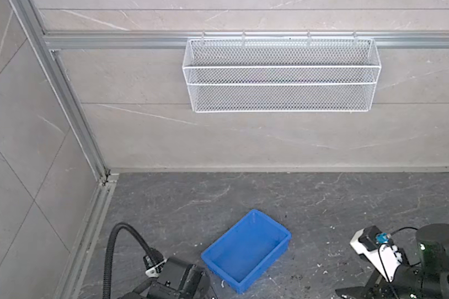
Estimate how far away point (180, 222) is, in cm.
111.2
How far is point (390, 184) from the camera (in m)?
1.204
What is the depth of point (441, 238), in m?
0.580
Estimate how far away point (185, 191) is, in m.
1.185
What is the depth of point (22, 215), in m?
0.903
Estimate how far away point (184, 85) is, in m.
0.892
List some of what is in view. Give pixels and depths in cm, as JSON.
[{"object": "white wire mesh basket", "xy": [217, 81], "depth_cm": 95.9}]
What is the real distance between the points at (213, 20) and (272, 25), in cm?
13.6
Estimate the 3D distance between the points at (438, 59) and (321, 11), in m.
0.323
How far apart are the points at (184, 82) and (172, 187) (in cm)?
38.8
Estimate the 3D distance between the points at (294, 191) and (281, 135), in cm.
16.7
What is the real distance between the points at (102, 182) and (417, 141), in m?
0.978
